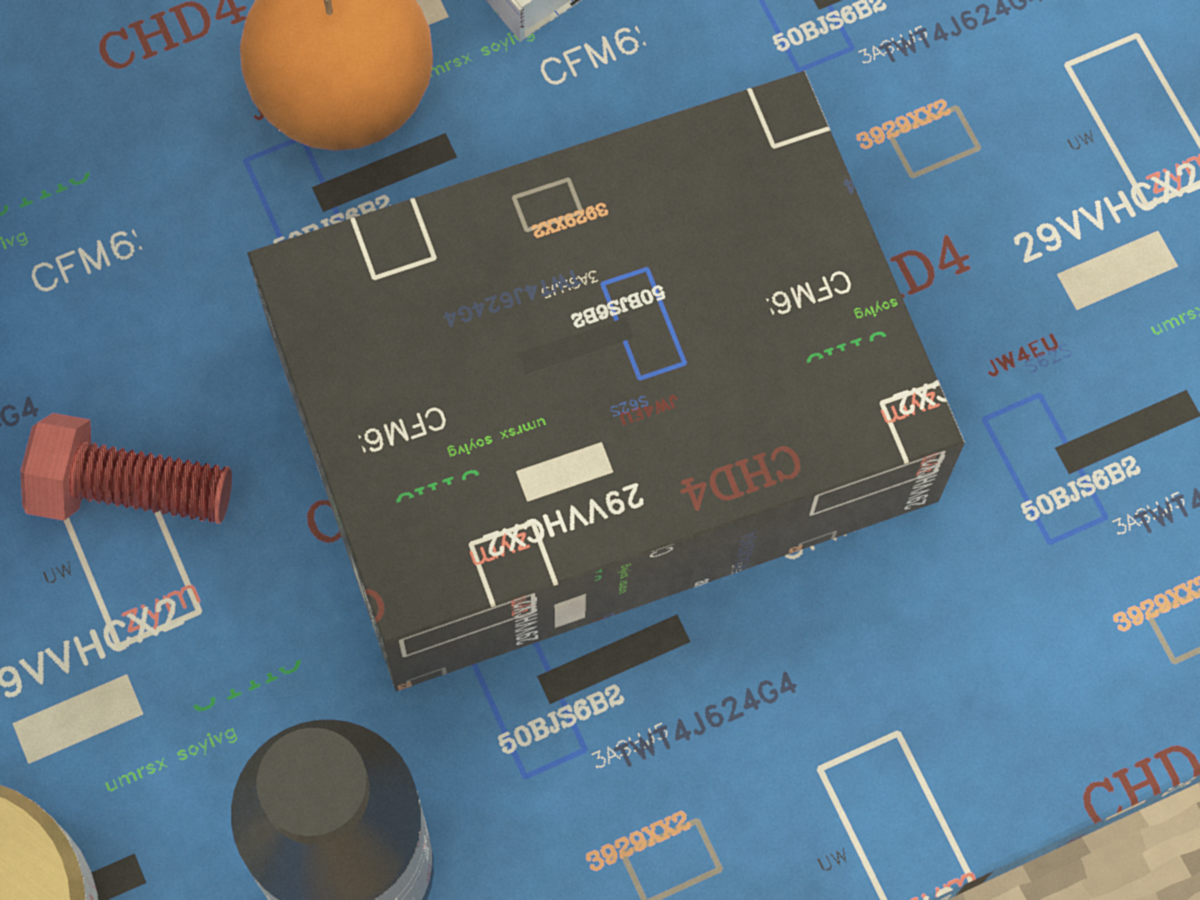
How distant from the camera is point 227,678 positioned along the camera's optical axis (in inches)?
34.54

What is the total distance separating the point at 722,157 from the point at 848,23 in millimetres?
116

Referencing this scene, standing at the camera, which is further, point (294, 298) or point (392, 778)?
point (294, 298)

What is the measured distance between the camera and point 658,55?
95.3 centimetres

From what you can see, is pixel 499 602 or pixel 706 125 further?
pixel 706 125

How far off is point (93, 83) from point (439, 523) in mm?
233

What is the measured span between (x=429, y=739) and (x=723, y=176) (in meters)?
0.208

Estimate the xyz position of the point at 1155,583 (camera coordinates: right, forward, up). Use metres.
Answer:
(0.187, 0.892, -0.045)

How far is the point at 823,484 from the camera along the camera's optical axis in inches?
32.87

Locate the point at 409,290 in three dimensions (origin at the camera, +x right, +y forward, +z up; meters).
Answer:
(-0.061, 0.854, 0.051)

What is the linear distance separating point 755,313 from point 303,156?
18.7 centimetres

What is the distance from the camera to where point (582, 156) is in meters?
0.870

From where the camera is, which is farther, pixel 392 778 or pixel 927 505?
pixel 927 505

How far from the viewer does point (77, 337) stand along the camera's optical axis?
3.003ft

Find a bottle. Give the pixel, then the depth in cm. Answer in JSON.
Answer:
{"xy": [331, 817], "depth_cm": 72.2}

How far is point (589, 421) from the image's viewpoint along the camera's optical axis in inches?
33.09

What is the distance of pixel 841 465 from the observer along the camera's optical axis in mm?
837

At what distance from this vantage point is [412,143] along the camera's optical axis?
940 mm
